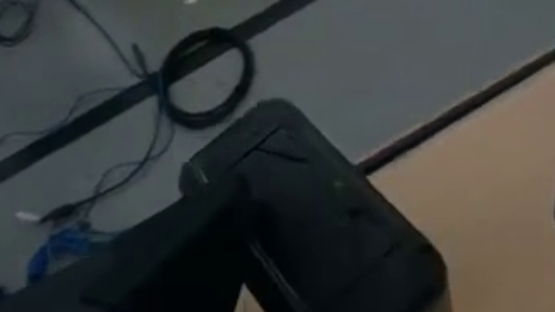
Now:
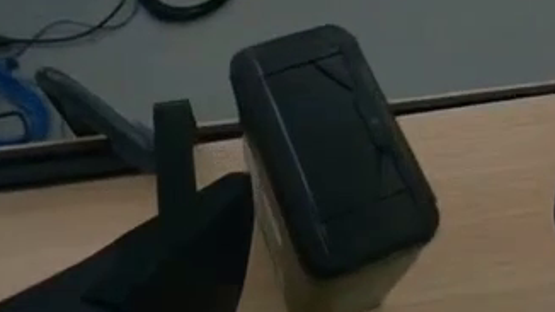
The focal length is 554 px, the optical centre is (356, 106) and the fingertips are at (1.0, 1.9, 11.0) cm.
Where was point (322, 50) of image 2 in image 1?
[262, 133]
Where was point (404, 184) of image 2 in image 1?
[391, 241]
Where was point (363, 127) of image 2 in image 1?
[329, 195]
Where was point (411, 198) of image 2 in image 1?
[402, 255]
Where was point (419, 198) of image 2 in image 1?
[411, 251]
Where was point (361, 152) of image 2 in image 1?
[334, 225]
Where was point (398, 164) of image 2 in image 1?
[376, 221]
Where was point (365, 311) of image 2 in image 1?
out of view
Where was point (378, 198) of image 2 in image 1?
[364, 272]
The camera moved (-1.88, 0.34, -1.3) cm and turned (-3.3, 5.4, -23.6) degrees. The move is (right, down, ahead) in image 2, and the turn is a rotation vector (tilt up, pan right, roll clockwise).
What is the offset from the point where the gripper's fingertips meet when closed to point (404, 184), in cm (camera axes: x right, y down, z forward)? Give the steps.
Match in image 1: (391, 241)
Lens distortion: small
Corrected for the turn = (391, 241) rotated by (3.3, -5.4, 23.6) degrees = (290, 201)
Parallax in x = 290 − 404 = -114 px
Pixels from centre = 290 − 356 = -66 px
Depth = (focal length × move right − pixels from centre × move ahead) / parallax = (554 × (-1.88) − (-66) × (-1.3)) / (-114) = (-1041.52 − 85.8) / (-114) = -1127.32 / (-114) = 9.9 cm
Right of the camera = (x − centre x) × depth / focal length = (404 − 356) × 9.9 / 554 = 0.9 cm
Down from the camera = (y − centre y) × depth / focal length = (184 − 106) × 9.9 / 554 = 1.4 cm
From the fingertips = (right, down, depth) − fingertips = (0.9, 1.4, 9.9) − (1.0, 1.9, 11.0) = (-0.1, -0.5, -1.1) cm
Between the fingers? yes
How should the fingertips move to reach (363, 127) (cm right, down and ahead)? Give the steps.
Match in image 1: (329, 195)
Lens distortion: small
Corrected for the turn = (329, 195) rotated by (3.3, -5.4, 23.6) degrees = (251, 135)
Parallax in x = 251 − 363 = -112 px
Pixels from centre = 251 − 356 = -105 px
Depth = (focal length × move right − pixels from centre × move ahead) / parallax = (554 × (-1.88) − (-105) × (-1.3)) / (-112) = (-1041.52 − 136.5) / (-112) = -1178.02 / (-112) = 10.5 cm
Right of the camera = (x − centre x) × depth / focal length = (363 − 356) × 10.5 / 554 = 0.1 cm
Down from the camera = (y − centre y) × depth / focal length = (127 − 106) × 10.5 / 554 = 0.4 cm
From the fingertips = (right, down, depth) − fingertips = (0.1, 0.4, 10.5) − (1.0, 1.9, 11.0) = (-0.9, -1.5, -0.5) cm
Between the fingers? maybe
